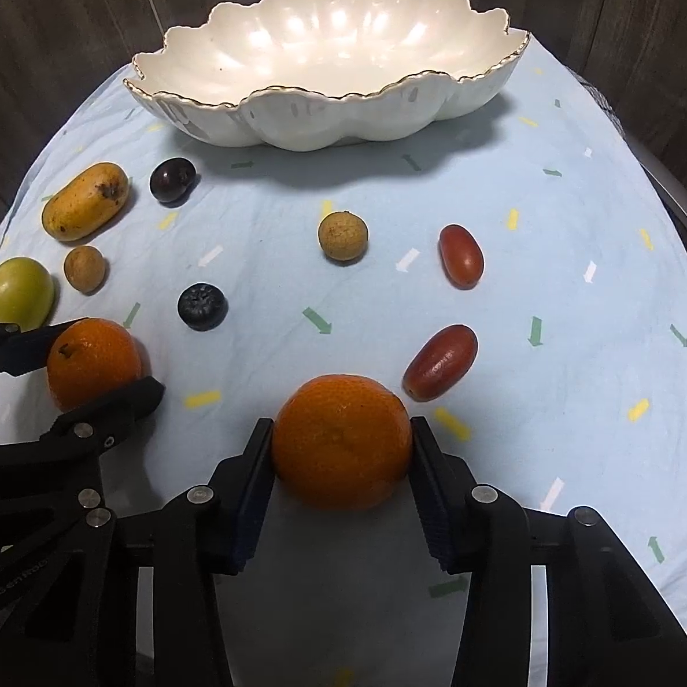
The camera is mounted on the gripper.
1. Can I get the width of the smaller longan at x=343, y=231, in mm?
Somewhere near 21 millimetres.
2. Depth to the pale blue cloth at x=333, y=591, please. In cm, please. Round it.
The depth is 10 centimetres.
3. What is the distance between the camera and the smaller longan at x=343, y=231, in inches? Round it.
About 6 inches.
